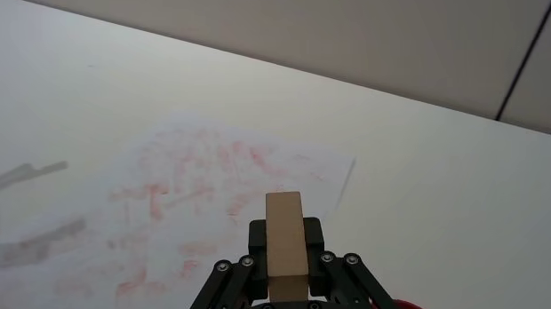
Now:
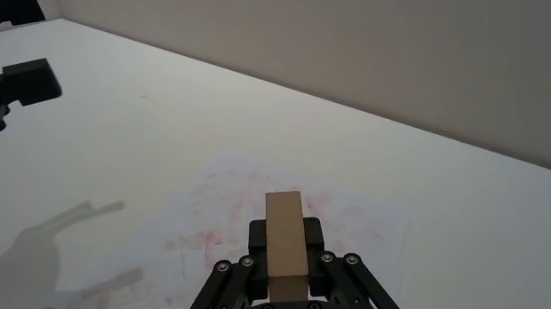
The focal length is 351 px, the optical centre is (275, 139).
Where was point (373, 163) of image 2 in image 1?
[318, 118]
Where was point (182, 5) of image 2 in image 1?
out of view
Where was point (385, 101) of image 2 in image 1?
[331, 62]
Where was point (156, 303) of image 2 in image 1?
[99, 247]
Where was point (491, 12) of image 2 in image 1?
out of view
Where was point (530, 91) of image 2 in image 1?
[459, 42]
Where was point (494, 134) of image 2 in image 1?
[431, 87]
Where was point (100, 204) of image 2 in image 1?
[43, 165]
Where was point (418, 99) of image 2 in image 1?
[361, 58]
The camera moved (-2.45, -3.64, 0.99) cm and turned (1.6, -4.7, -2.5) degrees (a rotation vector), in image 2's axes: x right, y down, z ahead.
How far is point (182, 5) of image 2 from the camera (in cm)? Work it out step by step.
In image 1: out of view, so can't triangulate
Depth: about 55.5 cm
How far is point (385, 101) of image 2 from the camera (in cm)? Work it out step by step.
In image 1: (331, 62)
Lens distortion: small
Without the rotation = (331, 62) rotated by (-1.6, 4.7, 2.5) degrees = (364, 74)
Parallax in y = 74 - 101 = -27 px
Pixels from centre = 74 - 139 = -65 px
Depth = (focal length * move down - pixels from centre * move ahead) / parallax = (351 * (-3.64) - (-65) * 0.99) / (-27) = (-1277.64 - (-64.35)) / (-27) = -1213.29 / (-27) = 44.9 cm
